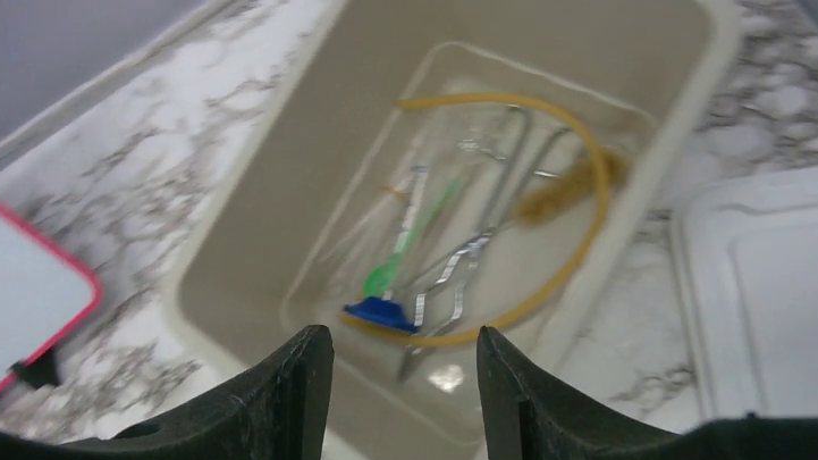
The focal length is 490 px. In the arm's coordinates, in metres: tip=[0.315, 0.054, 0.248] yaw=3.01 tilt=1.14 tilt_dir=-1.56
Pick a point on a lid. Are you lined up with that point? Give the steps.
Lid: pixel (783, 235)
Spot straight below the gripper: (509, 372)
Gap right in the picture ≈ 0.190 m
Gap up in the picture ≈ 0.085 m
Picture right, in the arm's axes = (cos(yaw), sin(yaw)) = (cos(3.01), sin(3.01)) = (-0.991, 0.131)
Picture up, in the arm's axes = (-sin(yaw), cos(yaw)) = (-0.131, -0.991)
Move = gap right × picture right + gap up × picture up = 0.190 × (-0.991, 0.131) + 0.085 × (-0.131, -0.991) = (-0.199, -0.059) m
Goal = tip + move = (0.315, 0.054) + (-0.199, -0.059) = (0.116, -0.005) m
Distance to move = √((-0.199)² + (-0.059)²) = 0.208 m
Lined up (within 0.02 m)? 0.208 ≥ 0.02, so no
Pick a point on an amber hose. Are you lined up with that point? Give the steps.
Amber hose: pixel (519, 312)
Spot straight below the gripper: (509, 372)
Gap right in the picture ≈ 0.011 m
Gap up in the picture ≈ 0.043 m
Picture right, in the arm's axes = (cos(yaw), sin(yaw)) = (cos(3.01), sin(3.01)) = (-0.991, 0.131)
Picture up, in the arm's axes = (-sin(yaw), cos(yaw)) = (-0.131, -0.991)
Move = gap right × picture right + gap up × picture up = 0.011 × (-0.991, 0.131) + 0.043 × (-0.131, -0.991) = (-0.017, -0.041) m
Goal = tip + move = (0.315, 0.054) + (-0.017, -0.041) = (0.298, 0.013) m
Distance to move = √((-0.017)² + (-0.041)²) = 0.044 m
Lined up (within 0.02 m)? 0.044 ≥ 0.02, so no
